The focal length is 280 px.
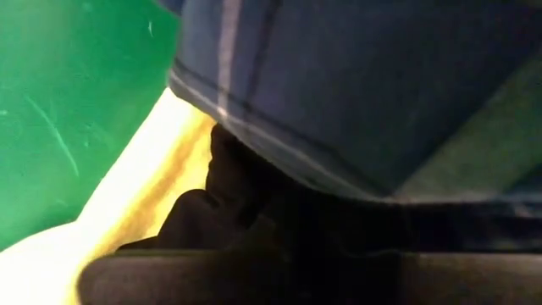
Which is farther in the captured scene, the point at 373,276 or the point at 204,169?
the point at 204,169

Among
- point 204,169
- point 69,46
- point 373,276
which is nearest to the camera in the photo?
point 373,276

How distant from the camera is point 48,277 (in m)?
0.102

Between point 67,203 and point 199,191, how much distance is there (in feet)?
0.162

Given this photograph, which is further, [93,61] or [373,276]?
[93,61]

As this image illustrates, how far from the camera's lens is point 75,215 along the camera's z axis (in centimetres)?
10.7

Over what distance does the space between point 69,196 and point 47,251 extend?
0.021m

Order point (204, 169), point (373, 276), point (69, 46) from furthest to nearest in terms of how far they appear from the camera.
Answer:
point (204, 169), point (69, 46), point (373, 276)

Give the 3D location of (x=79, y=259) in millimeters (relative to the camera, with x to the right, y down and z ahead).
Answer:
(-73, 41, 105)

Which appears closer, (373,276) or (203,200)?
(373,276)

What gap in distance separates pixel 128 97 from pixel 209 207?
54mm

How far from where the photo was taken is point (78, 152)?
0.103m

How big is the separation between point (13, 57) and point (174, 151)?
59mm

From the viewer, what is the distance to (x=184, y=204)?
0.376 feet

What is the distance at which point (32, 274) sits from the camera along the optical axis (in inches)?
3.96

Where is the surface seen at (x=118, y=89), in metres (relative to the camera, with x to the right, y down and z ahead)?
(-0.058, -0.024, 0.106)

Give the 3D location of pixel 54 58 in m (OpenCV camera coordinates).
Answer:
(-0.074, -0.032, 0.093)

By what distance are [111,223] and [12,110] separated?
51mm

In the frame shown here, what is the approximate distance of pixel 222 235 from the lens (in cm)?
10.9

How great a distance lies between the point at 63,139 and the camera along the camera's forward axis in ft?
0.327

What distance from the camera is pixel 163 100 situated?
0.385 feet

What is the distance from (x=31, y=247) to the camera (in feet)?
0.330

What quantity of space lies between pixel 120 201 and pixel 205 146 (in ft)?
0.132
